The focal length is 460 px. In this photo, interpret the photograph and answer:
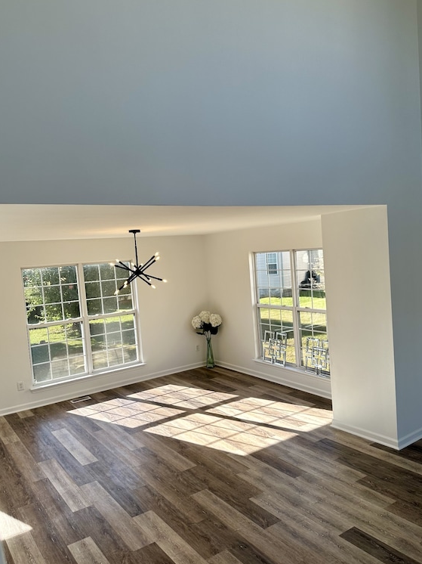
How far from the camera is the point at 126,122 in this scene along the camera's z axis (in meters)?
2.81

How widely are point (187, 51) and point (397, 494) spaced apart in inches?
147

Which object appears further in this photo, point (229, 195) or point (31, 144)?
point (229, 195)

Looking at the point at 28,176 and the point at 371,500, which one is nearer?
the point at 28,176

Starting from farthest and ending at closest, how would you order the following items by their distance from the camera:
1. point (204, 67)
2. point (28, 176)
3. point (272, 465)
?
point (272, 465) > point (204, 67) > point (28, 176)

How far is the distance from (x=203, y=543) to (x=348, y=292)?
2.72m

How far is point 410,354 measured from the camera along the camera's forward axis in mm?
4595

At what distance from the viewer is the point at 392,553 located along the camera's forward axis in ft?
10.1

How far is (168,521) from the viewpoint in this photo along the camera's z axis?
3.65m

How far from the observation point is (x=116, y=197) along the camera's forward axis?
2.79 m

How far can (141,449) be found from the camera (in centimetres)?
499

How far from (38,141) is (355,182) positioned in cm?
271

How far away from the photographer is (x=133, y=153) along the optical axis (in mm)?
2840

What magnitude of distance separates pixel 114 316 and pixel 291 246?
2972mm

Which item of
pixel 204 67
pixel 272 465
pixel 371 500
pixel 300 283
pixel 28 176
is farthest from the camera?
pixel 300 283

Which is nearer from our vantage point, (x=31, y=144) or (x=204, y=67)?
(x=31, y=144)

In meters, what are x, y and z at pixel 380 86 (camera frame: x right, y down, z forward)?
(1.56, -1.79, 4.24)

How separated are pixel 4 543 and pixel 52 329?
11.7ft

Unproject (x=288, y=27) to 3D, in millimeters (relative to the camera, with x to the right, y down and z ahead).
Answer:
(602, -1966, 3583)

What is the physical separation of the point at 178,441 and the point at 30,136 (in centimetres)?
370

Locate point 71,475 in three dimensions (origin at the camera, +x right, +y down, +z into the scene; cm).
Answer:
(-138, 190, 454)

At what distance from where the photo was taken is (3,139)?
7.96ft

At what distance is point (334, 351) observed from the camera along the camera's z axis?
198 inches
